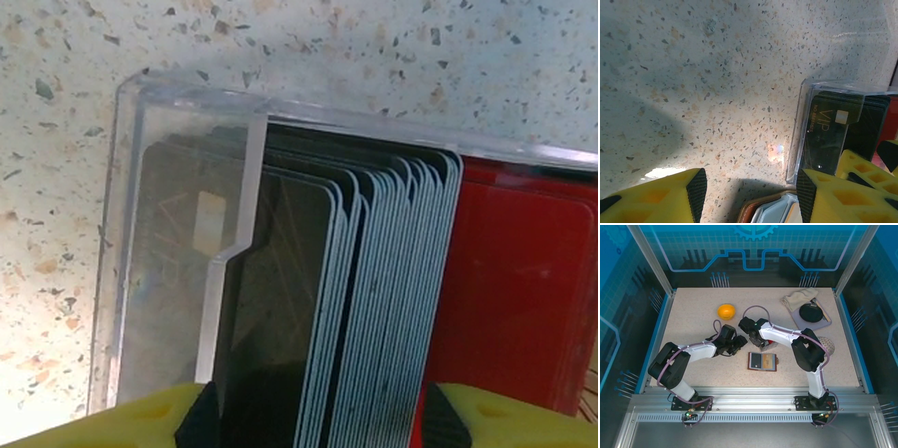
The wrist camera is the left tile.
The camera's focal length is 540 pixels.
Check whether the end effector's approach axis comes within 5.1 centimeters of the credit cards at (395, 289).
Yes
